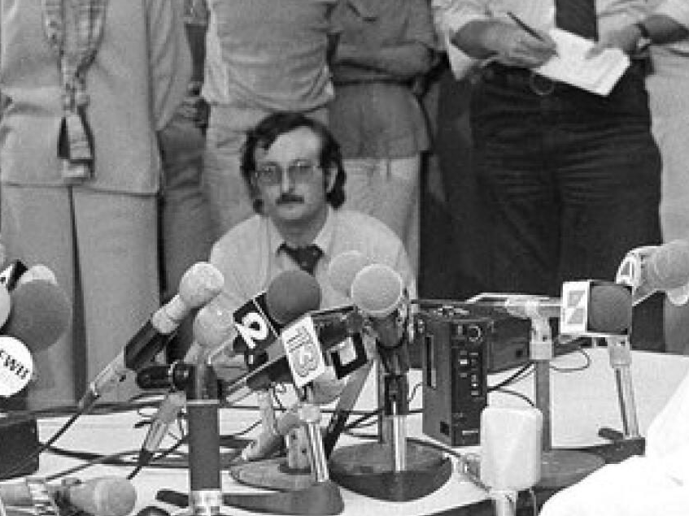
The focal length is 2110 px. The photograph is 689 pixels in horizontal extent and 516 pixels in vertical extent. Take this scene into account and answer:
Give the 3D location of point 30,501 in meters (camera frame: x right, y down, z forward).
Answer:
(-0.37, 0.29, 2.49)

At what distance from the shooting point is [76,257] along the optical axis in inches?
198

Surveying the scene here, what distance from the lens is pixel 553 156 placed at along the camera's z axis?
4.61 metres

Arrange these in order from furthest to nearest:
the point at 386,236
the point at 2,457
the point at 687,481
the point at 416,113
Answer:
1. the point at 416,113
2. the point at 386,236
3. the point at 2,457
4. the point at 687,481

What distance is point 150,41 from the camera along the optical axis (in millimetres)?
5082

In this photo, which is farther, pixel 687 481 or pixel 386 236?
pixel 386 236

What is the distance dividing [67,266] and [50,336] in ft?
9.13

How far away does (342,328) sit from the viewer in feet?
8.31

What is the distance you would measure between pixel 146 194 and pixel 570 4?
1116mm

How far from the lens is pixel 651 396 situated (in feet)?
10.1

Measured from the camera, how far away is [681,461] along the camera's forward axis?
2042mm

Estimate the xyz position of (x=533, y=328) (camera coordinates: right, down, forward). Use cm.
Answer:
(24, 9, 273)

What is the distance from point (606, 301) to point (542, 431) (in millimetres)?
184

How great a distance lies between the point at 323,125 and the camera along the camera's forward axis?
15.1 ft

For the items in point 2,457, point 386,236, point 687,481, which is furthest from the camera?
point 386,236

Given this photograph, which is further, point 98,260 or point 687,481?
point 98,260

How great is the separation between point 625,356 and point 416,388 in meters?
0.51

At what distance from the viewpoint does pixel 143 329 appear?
8.26 feet

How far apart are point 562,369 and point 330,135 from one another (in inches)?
47.8

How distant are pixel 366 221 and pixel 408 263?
0.57ft

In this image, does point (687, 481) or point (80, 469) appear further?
point (80, 469)

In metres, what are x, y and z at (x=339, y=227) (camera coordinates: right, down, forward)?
(-0.01, -0.06, 4.33)

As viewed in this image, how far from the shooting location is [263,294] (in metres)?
2.53
